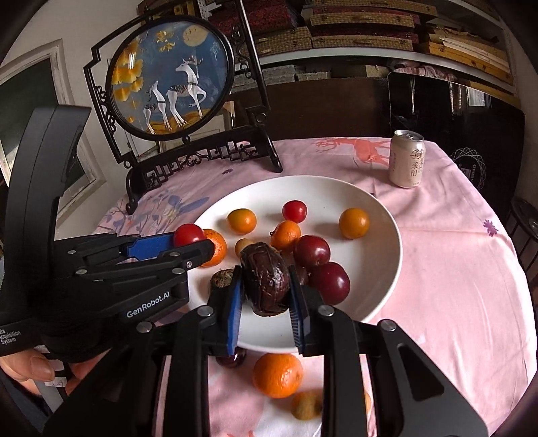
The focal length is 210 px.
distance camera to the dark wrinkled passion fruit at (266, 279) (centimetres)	9.9
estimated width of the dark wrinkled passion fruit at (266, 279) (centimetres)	2.4
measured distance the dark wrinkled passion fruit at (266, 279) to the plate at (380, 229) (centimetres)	17.6
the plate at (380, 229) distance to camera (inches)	8.4
